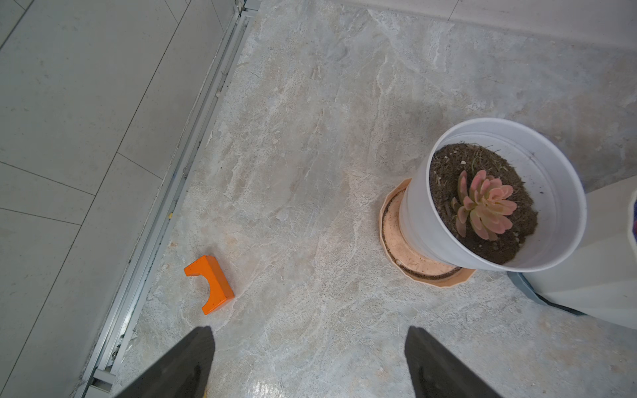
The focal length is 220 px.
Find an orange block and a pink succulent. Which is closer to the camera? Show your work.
Orange block: pixel (211, 284), depth ≈ 26.2 cm
Pink succulent: pixel (484, 203), depth ≈ 20.6 cm
Comparison: 20.6 < 26.2
Answer: pink succulent
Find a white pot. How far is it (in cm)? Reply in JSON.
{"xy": [430, 234], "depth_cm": 20.6}
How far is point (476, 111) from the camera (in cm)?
34.6
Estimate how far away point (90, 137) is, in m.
0.255
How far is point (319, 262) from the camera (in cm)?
29.6
